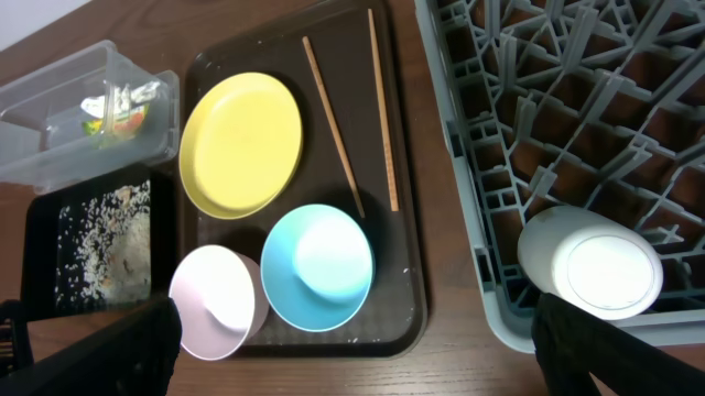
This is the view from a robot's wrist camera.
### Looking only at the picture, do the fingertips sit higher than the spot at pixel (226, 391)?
yes

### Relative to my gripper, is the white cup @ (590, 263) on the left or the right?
right

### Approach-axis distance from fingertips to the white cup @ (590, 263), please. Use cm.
10.2 cm

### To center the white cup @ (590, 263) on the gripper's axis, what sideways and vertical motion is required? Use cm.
right 14.1 cm / down 5.1 cm

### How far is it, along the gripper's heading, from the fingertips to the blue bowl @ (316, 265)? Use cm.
24.6 cm

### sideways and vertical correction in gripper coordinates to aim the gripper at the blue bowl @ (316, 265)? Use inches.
left 1.4 in / down 6.1 in

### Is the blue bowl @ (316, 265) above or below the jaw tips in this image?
above

